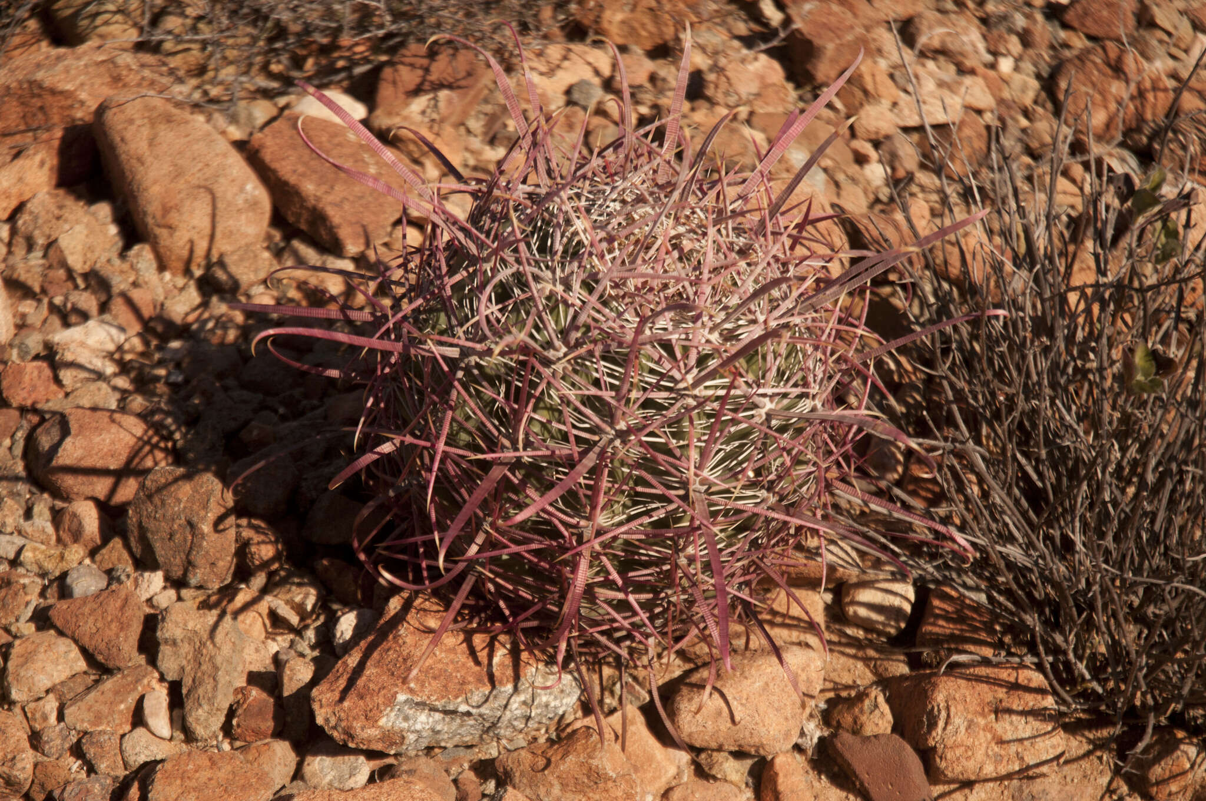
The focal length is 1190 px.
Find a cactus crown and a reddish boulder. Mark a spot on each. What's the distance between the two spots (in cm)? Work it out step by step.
Cactus crown: at (612, 386), depth ≈ 39.1 cm
Reddish boulder: at (94, 454), depth ≈ 54.4 cm
Difference in the image plane ≈ 23.7 cm
Depth difference = 54.4 - 39.1 = 15.3 cm
Distance = sqrt(difference in the image plane^2 + depth difference^2) = sqrt(23.7^2 + 15.3^2) = 28.2 cm
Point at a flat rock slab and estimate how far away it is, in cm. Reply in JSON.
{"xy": [439, 688], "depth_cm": 45.3}
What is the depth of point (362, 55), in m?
0.734
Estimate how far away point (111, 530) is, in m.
0.542
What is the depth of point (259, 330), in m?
0.615
